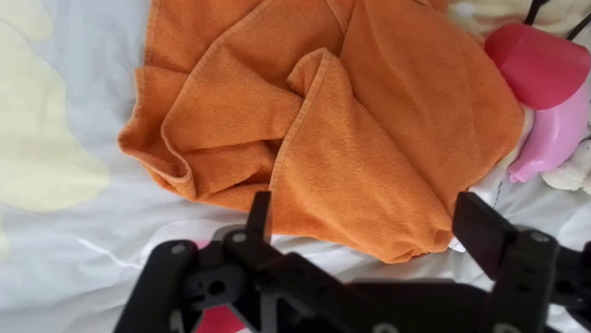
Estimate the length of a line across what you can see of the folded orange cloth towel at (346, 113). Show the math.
Actual size ≈ 39.1 cm
Edge pixels: (144, 63), (507, 154)
Size in the image = sqrt((507 - 144)^2 + (154 - 63)^2) = 374 px
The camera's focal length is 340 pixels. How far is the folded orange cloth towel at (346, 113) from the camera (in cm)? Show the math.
Depth = focal length * actual size / size in the image = 340 * 39.1 / 374 = 35.5 cm
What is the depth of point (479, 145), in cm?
34.8
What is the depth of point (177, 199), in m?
0.377
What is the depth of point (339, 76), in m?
0.330
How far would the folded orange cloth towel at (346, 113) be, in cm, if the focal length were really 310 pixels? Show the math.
Depth = focal length * actual size / size in the image = 310 * 39.1 / 374 = 32.4 cm
